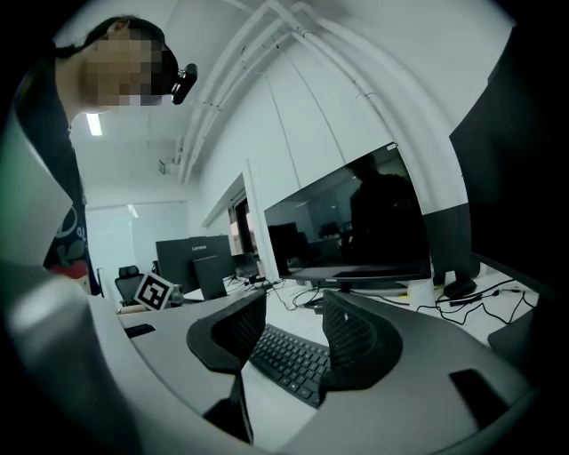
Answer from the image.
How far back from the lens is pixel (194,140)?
approximately 170.5 centimetres

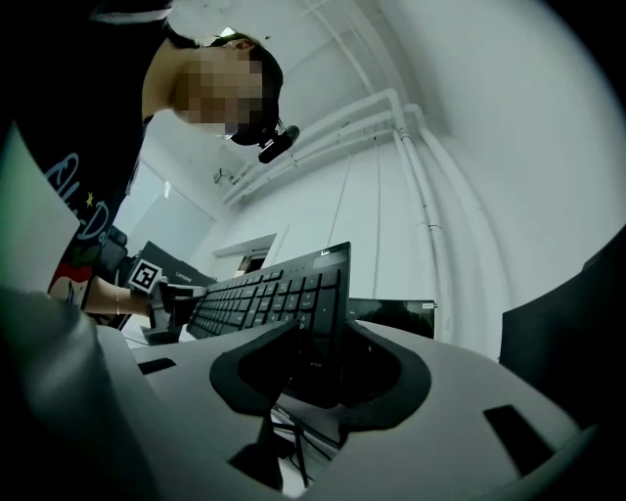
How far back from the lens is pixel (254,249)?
approximately 179.3 centimetres

